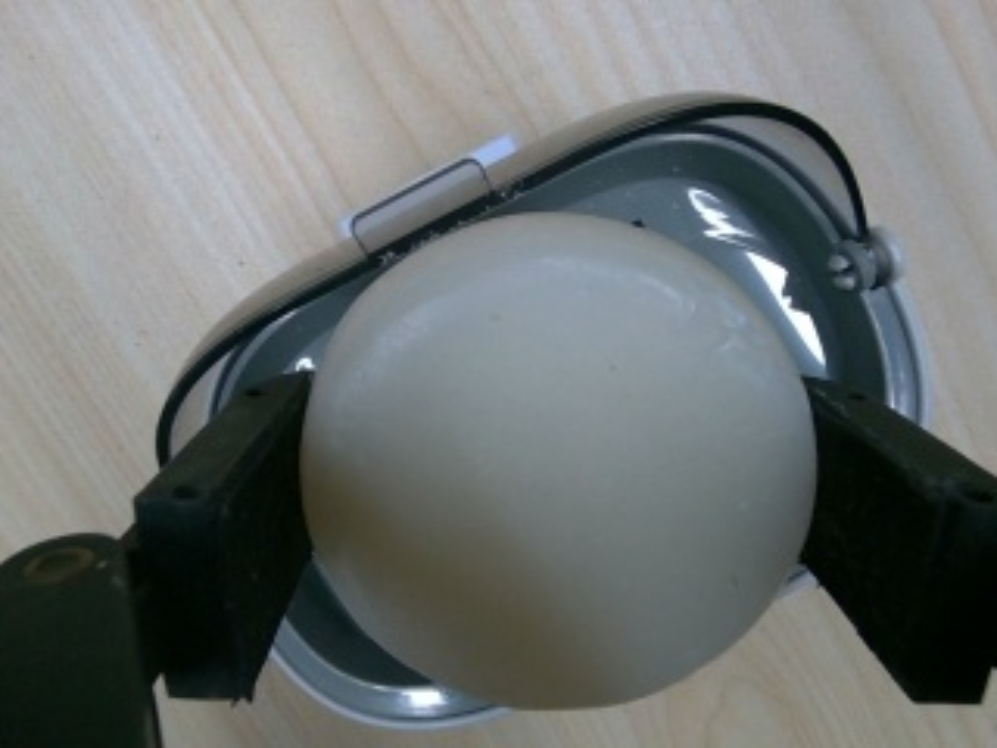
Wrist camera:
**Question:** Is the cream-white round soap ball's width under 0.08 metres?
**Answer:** yes

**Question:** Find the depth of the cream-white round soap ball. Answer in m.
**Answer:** About 0.076 metres.

